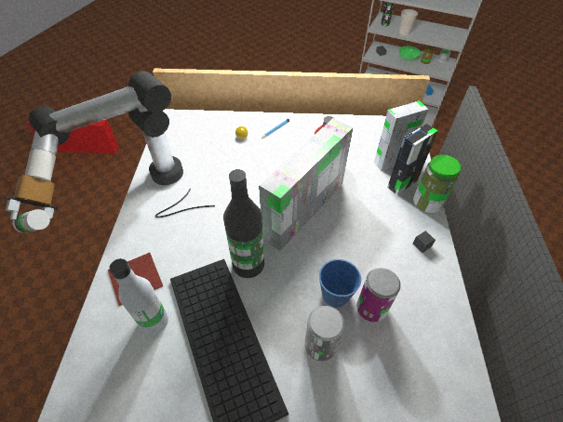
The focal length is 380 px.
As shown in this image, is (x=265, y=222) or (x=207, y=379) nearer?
(x=207, y=379)

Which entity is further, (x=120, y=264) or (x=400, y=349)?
(x=400, y=349)

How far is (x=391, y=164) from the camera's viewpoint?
108.4cm

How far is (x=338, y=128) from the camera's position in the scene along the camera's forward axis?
90.1 centimetres

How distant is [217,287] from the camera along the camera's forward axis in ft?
2.77

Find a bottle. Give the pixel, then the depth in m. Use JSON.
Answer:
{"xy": [31, 221], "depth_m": 0.813}

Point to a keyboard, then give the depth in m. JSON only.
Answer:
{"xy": [227, 352], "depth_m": 0.760}

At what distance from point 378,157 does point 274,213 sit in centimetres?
41.4

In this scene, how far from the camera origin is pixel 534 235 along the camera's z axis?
2.699 feet

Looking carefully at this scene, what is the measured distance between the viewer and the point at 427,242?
90.3cm

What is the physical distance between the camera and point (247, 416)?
68.7 cm

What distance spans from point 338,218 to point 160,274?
17.91 inches

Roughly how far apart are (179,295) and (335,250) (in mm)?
376

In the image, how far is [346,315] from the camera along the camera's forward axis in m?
0.82

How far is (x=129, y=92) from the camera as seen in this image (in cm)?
86.4

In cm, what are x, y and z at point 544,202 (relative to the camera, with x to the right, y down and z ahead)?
(150.2, -4.9, 221.6)

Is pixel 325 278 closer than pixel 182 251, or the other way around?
pixel 325 278

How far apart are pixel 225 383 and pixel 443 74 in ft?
7.35

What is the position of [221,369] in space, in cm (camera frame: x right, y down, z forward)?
(-11.7, 30.7, 74.0)

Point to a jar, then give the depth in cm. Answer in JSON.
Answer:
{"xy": [436, 183], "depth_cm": 91.1}
